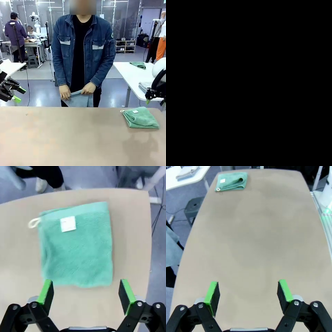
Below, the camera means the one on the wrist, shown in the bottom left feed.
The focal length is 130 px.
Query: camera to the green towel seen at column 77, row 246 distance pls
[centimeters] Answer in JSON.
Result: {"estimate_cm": 27.8}
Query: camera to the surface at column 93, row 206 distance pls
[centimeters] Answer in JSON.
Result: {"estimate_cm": 25.8}
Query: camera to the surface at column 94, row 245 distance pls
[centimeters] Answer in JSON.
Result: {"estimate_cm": 27.1}
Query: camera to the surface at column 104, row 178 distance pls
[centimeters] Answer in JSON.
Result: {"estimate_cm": 110.6}
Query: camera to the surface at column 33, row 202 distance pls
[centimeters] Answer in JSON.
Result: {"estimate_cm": 31.1}
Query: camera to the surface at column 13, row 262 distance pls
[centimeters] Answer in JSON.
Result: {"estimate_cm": 34.0}
